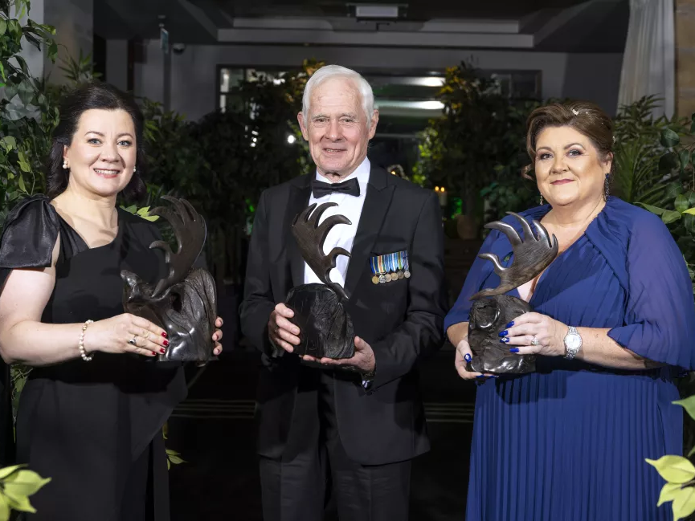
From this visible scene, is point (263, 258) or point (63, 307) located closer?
point (63, 307)

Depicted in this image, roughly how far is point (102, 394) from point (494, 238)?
0.96 meters

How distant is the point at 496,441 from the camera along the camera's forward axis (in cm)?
187

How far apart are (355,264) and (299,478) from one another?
515 mm

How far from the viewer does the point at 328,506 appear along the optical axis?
206 centimetres

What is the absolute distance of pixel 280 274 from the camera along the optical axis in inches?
79.3

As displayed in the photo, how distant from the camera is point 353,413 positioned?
1.93m

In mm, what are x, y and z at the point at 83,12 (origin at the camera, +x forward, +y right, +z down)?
(5886, -1871, -1763)

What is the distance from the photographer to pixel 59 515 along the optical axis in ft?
5.64

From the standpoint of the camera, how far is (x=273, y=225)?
2051 millimetres

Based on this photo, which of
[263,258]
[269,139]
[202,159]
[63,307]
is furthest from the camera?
[269,139]

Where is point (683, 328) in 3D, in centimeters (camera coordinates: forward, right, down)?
(168, 68, 14)

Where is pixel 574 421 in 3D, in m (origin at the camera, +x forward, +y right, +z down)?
(1.78, 0.48, 0.34)

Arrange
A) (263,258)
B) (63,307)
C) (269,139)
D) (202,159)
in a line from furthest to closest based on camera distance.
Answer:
(269,139), (202,159), (263,258), (63,307)

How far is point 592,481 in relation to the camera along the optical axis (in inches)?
69.6

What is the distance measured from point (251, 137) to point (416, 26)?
339 centimetres

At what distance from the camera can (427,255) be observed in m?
1.97

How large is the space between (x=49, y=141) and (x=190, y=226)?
3.90ft

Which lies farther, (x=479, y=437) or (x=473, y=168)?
(x=473, y=168)

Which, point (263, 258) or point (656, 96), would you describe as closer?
point (263, 258)

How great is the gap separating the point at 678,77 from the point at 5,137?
372cm

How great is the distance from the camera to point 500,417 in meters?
1.87

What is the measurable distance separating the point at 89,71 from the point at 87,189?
2.89 meters
